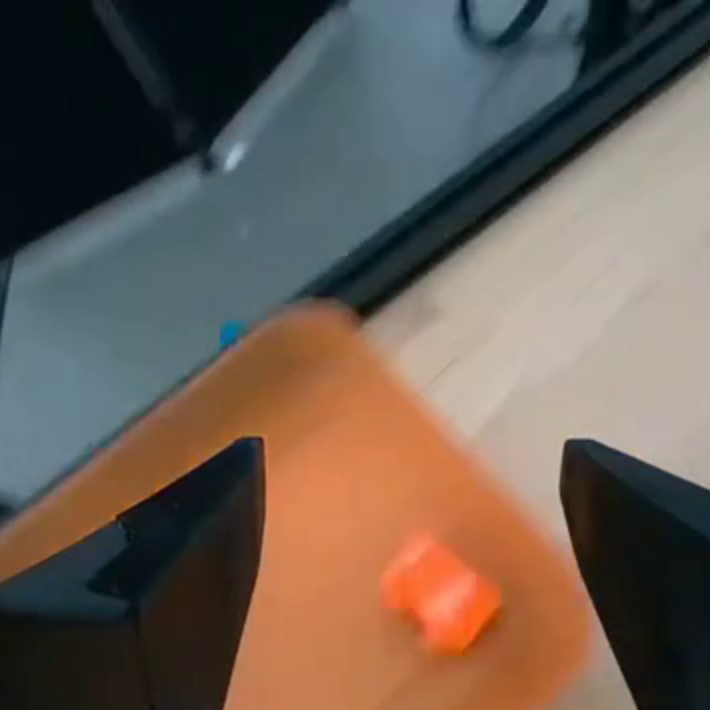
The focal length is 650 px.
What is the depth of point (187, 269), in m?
1.338
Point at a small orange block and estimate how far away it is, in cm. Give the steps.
Pixel: (439, 593)
Endpoints: (416, 622), (463, 565)
Size in the image = √((463 - 416)² + (622 - 565)²) = 74 px
True size ≈ 2.3 cm
Depth = focal length × true size / size in the image = 650 × 2.3 / 74 = 20.2 cm
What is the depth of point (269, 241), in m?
1.323
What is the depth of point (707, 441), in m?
0.225
